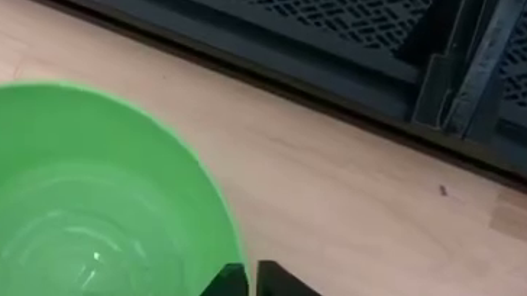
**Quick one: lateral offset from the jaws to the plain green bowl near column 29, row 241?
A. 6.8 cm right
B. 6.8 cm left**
B.

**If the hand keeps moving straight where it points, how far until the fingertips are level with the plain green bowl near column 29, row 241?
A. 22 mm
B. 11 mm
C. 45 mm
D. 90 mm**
C.

